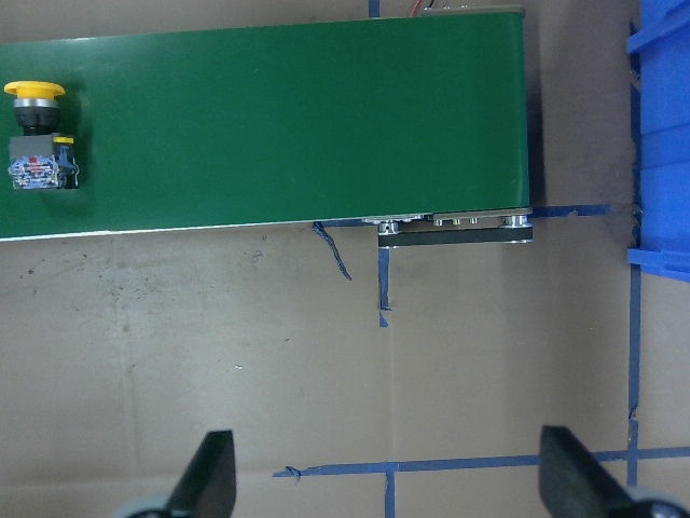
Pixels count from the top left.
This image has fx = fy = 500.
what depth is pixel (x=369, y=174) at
The depth of pixel (x=369, y=174) is 391 mm.

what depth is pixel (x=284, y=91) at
The depth of pixel (x=284, y=91) is 386 mm.

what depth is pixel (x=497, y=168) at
The depth of pixel (x=497, y=168) is 391 mm.

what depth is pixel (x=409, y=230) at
The depth of pixel (x=409, y=230) is 414 mm.

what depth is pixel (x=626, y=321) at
The depth of pixel (x=626, y=321) is 477 mm.

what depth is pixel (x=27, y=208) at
The depth of pixel (x=27, y=208) is 393 mm.

